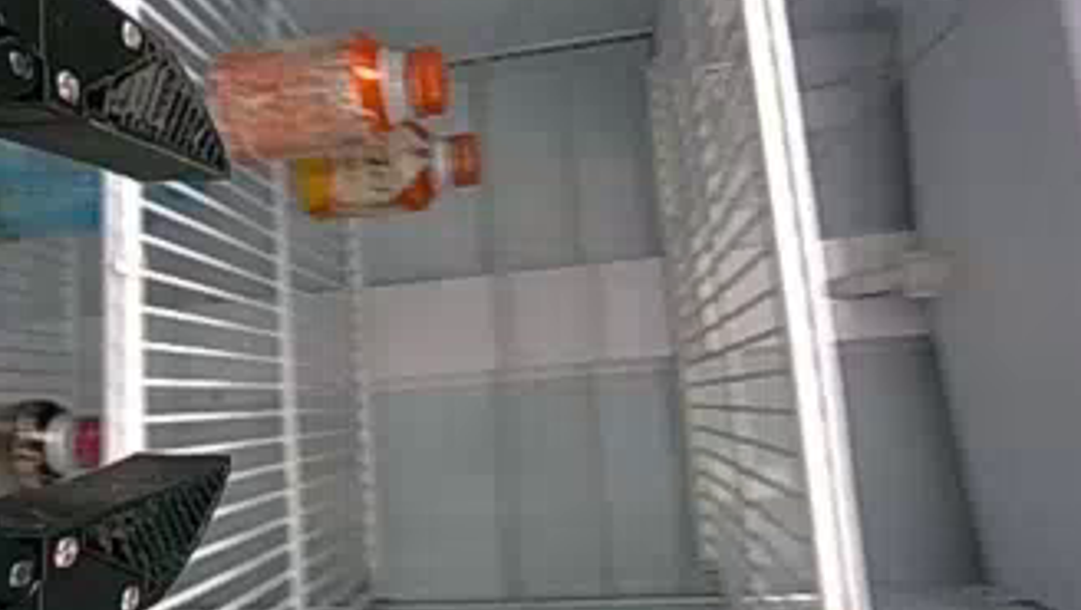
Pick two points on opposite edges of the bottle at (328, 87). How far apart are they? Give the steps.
Real size ≈ 5.5 cm
Opposite edges: (322, 41), (337, 145)
Size in pixels = √((337 - 322)² + (145 - 41)²) = 105 px
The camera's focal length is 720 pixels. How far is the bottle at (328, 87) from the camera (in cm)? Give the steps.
Distance from the camera = focal length × real size / size in pixels = 720 × 5.5 / 105 = 37.7 cm
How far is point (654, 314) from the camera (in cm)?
60.3
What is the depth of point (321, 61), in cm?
38.2
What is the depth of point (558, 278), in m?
0.621
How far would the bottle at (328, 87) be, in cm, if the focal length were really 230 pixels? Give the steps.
Distance from the camera = focal length × real size / size in pixels = 230 × 5.5 / 105 = 12.0 cm
